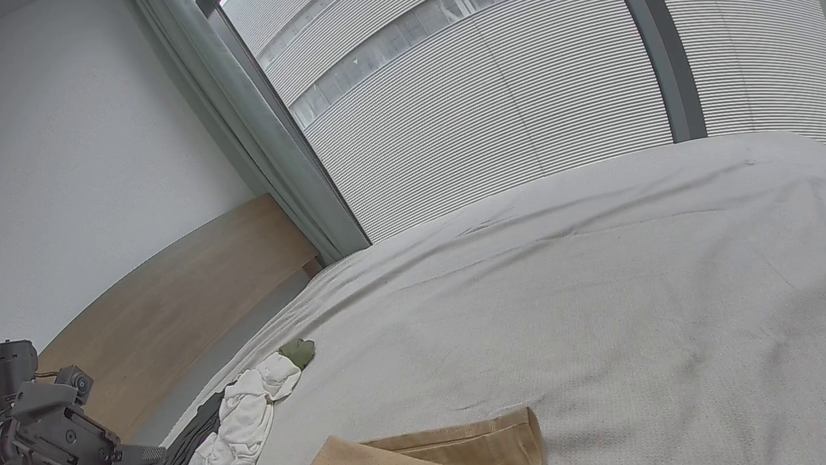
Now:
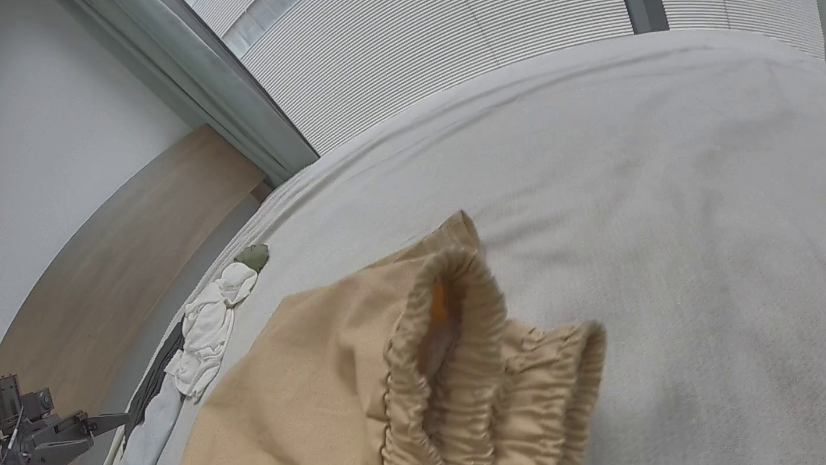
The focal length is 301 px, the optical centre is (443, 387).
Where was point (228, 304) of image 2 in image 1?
[269, 399]
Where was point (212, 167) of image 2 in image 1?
[269, 238]
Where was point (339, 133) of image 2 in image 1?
[392, 220]
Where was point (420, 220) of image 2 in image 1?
[476, 383]
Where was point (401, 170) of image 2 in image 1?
[454, 299]
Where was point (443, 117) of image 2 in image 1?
[496, 237]
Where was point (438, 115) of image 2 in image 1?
[490, 232]
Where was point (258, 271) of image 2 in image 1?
[302, 369]
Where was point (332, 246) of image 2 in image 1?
[381, 376]
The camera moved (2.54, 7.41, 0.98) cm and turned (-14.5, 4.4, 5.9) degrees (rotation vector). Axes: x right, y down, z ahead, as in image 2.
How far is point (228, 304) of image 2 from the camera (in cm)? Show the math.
Match in image 1: (269, 399)
Lens distortion: too large to triangulate
Depth ~ 41.7 cm
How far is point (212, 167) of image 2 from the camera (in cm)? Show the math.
Match in image 1: (269, 238)
Lens distortion: too large to triangulate
Depth ~ 86.2 cm
